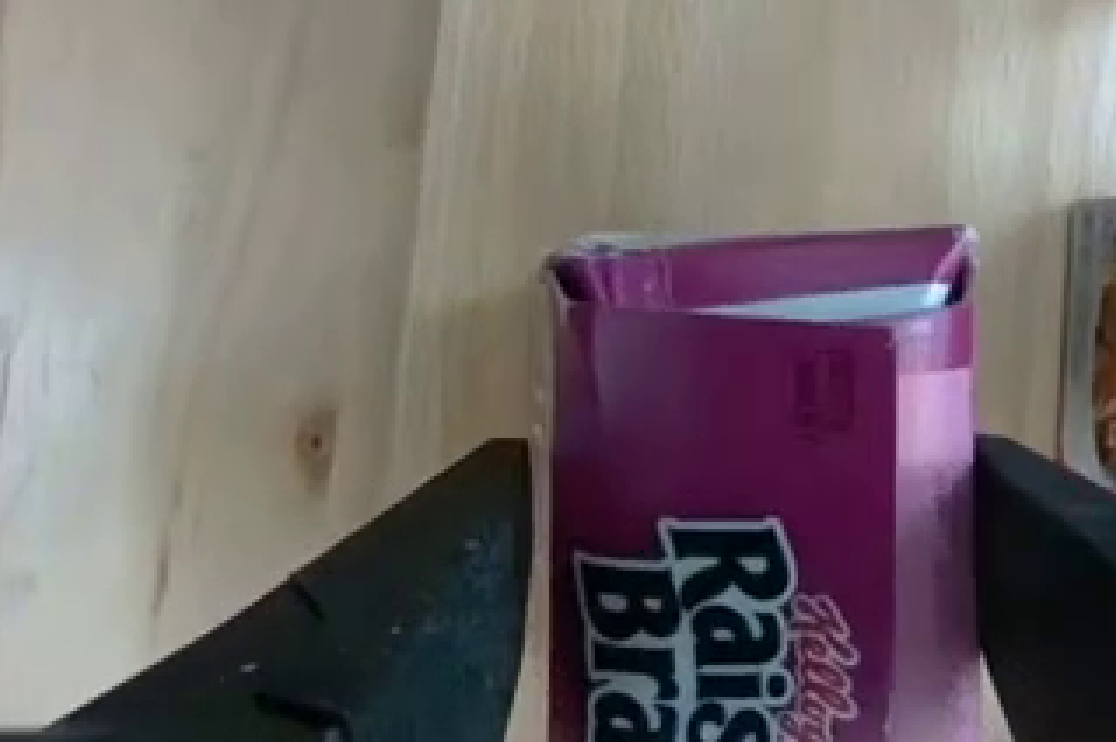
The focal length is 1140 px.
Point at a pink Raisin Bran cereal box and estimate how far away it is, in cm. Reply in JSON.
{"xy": [760, 540], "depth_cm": 9.3}
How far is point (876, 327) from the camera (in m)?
0.09
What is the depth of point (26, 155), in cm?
22.8
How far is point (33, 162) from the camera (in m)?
0.23
